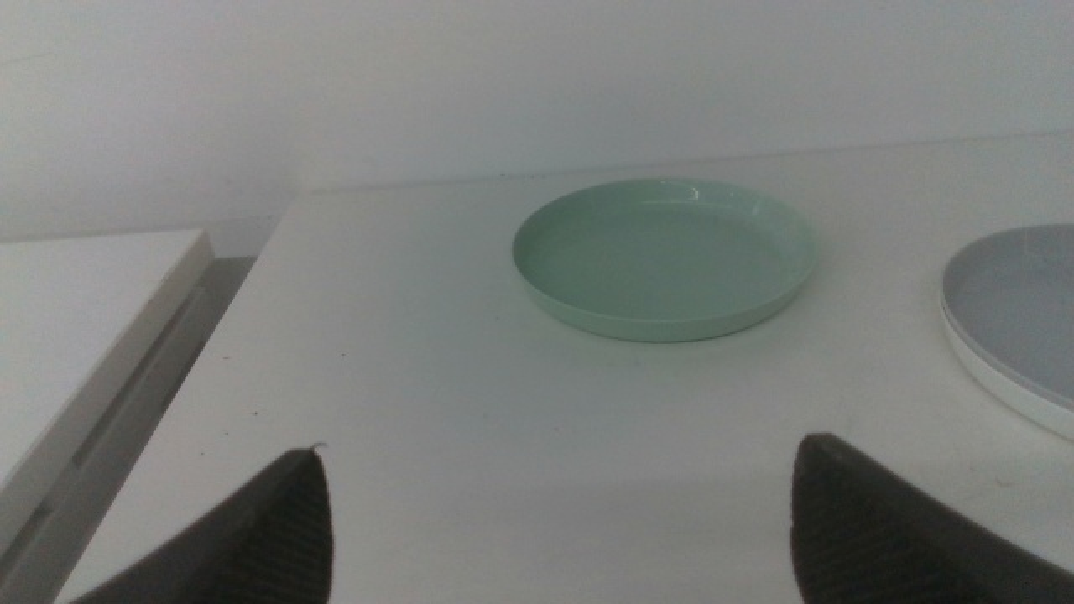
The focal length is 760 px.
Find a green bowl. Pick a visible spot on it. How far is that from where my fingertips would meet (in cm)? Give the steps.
Where the fingertips would meet: at (569, 488), depth: about 11.9 cm
Green bowl: at (667, 257), depth: about 48.3 cm
Ahead = object depth - fingertip depth = 48.3 - 11.9 = 36.4 cm
Right of the fingertips: about 7.4 cm
Down from the fingertips: about -6.0 cm
Straight-line distance = sqrt(ahead^2 + right^2 + down^2) = sqrt(36.4^2 + 7.4^2 + (-6.0)^2) = 37.6 cm
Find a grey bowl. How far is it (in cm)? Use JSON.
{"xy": [1024, 311], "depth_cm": 39.8}
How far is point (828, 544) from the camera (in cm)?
10.6
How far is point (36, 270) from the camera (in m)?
0.535
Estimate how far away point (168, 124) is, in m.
0.598
